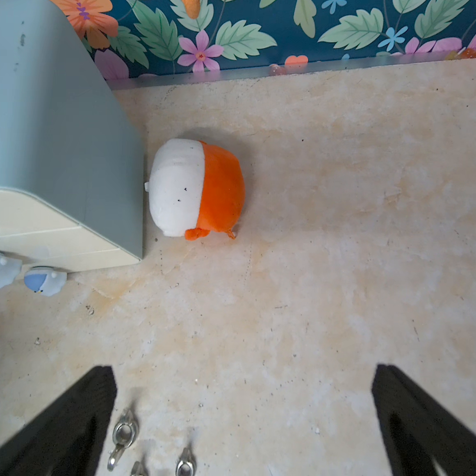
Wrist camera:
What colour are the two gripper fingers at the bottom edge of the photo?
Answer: Black
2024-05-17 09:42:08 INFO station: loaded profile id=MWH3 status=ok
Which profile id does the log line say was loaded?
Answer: The log line says the loaded profile id was MWH3.
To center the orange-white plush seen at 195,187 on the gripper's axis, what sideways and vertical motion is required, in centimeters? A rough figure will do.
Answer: Left: 3 cm; up: 1 cm
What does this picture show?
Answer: A view from above of a small soft toy on a pale, worn surface, beside a blue-grey and cream object, with a floral pattern along the top and gripper fingers at the bottom.
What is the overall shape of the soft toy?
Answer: Rounded, like a plump ball
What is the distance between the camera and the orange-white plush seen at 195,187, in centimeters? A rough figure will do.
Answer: 24 cm
